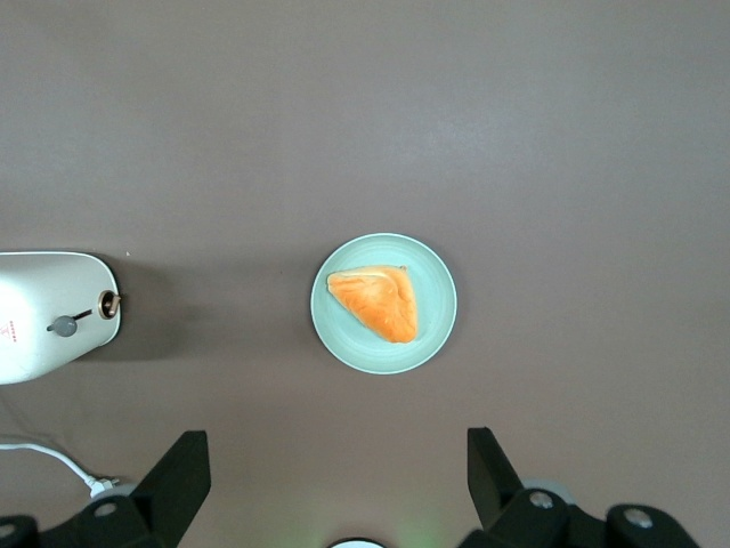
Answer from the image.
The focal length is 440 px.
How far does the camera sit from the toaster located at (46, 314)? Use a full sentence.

Relative to the camera, the toaster located at (46, 314) sits at a depth of 483mm.

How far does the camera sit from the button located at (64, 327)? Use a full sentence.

Relative to the camera, the button located at (64, 327) sits at a depth of 485mm.

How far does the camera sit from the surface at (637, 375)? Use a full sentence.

Relative to the camera, the surface at (637, 375) sits at a depth of 644mm.

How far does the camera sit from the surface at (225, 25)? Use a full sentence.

Relative to the camera, the surface at (225, 25) sits at a depth of 564mm.

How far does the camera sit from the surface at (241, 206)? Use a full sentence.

Relative to the camera, the surface at (241, 206) sits at a depth of 604mm.

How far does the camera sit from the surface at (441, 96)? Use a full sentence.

Relative to the camera, the surface at (441, 96) sits at a depth of 576mm.

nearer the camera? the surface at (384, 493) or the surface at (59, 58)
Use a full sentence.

Measured from the camera, the closer of the surface at (384, 493) and the surface at (59, 58) is the surface at (59, 58).

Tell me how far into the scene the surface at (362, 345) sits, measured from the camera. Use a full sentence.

Seen from the camera, the surface at (362, 345) lies at a depth of 629mm.

